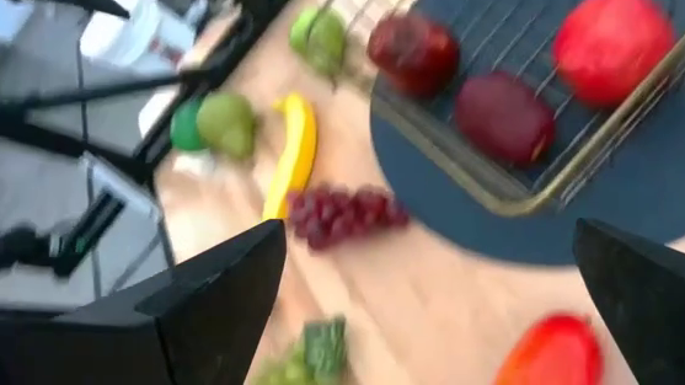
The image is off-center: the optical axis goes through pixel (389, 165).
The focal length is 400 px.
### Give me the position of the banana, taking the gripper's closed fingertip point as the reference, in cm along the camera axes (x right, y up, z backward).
(-12.1, 2.7, -36.3)

